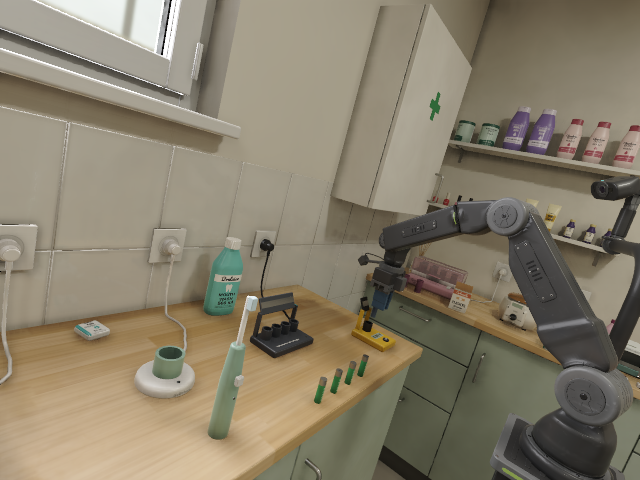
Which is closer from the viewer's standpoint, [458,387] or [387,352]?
[387,352]

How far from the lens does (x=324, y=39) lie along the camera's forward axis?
105.9 centimetres

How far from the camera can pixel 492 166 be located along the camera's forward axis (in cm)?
190.2

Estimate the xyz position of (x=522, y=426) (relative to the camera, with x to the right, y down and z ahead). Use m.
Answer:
(0.389, 0.358, 0.699)

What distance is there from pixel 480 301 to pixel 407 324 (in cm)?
41.2

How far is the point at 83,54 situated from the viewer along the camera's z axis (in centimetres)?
67.6

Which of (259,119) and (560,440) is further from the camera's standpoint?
(259,119)

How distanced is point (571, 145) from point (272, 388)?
1.664 m

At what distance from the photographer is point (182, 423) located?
21.92 inches

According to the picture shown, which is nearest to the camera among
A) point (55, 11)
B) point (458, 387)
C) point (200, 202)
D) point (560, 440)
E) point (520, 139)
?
point (560, 440)

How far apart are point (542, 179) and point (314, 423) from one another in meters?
1.692

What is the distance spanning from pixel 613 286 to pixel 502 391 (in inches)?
28.42

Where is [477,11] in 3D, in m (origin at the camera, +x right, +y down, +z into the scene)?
(0.790, -1.146, 1.828)

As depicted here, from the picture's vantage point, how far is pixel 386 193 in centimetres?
127.8

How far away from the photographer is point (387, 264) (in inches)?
38.97

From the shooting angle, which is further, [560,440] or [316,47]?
[316,47]

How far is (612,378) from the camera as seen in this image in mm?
563

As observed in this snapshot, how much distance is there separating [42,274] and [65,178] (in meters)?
0.186

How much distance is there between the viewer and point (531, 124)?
1.799m

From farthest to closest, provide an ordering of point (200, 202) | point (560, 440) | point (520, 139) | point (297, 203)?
point (520, 139) > point (297, 203) > point (200, 202) > point (560, 440)

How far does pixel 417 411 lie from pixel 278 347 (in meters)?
1.117

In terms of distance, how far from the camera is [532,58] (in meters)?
1.796

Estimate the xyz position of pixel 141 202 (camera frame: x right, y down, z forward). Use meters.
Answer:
(-0.385, -0.081, 0.786)
